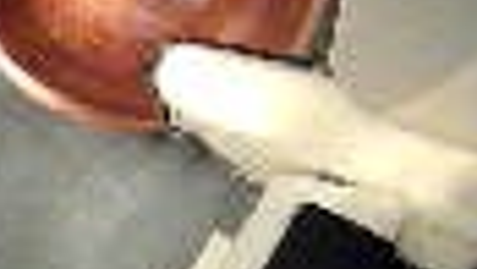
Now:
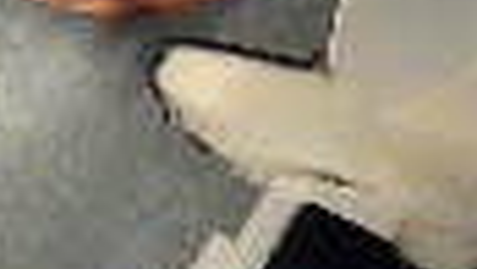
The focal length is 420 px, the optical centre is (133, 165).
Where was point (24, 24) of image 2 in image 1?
[79, 135]
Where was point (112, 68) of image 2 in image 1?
[155, 172]
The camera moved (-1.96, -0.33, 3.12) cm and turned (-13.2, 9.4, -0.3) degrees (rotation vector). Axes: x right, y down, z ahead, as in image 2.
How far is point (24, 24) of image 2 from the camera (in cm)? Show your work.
In image 1: (79, 135)
Lens distortion: too large to triangulate
Depth by eye: about 23.5 cm
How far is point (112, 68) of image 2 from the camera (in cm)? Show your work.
In image 1: (155, 172)
Lens distortion: small
With the camera's turn undone = (155, 172) rotated by (13.2, -9.4, 0.3) degrees = (85, 73)
Disparity in x = 85 - 112 = -27 px
Pixels from centre = 85 - 133 = -48 px
Depth = (focal length * move right - pixels from centre * move ahead) / disparity = (420 * (-1.96) - (-48) * 3.12) / (-27) = (-823.2 - (-149.76)) / (-27) = -673.44 / (-27) = 24.9 cm
